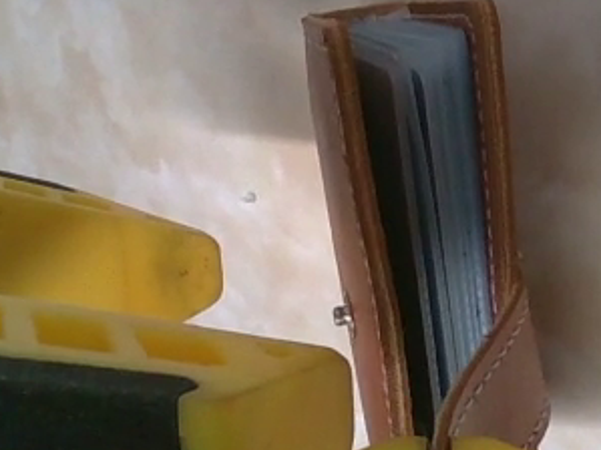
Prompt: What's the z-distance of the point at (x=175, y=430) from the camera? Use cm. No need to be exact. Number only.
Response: 8

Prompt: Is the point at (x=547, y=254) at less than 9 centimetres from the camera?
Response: no

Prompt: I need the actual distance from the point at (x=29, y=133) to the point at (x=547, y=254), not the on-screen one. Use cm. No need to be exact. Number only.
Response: 24

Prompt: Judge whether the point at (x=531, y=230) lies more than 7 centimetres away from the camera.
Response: yes

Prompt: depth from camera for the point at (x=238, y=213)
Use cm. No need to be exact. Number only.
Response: 24

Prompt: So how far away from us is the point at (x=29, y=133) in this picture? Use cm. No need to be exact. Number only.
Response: 34

